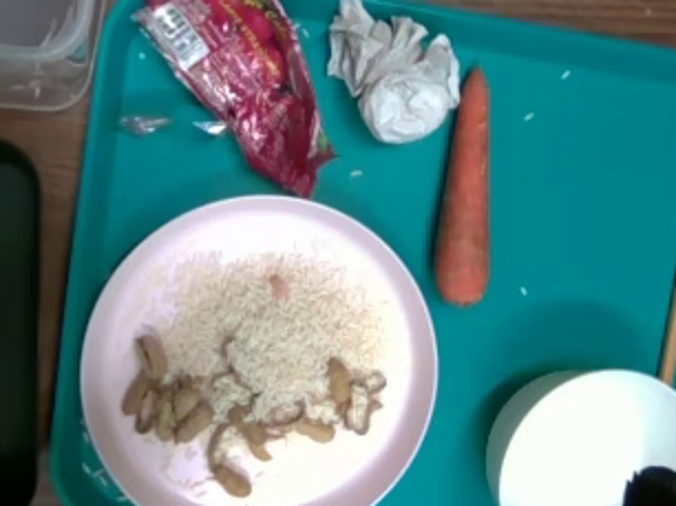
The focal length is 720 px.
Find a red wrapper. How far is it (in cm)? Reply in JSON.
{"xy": [215, 18], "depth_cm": 36.7}
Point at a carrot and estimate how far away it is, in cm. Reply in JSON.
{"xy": [465, 224], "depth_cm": 38.2}
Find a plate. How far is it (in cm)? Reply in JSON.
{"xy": [321, 482], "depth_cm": 39.1}
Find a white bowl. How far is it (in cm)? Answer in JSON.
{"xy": [593, 425], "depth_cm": 39.7}
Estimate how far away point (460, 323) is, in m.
0.41
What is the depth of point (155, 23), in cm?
36.5
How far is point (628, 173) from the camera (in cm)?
42.0
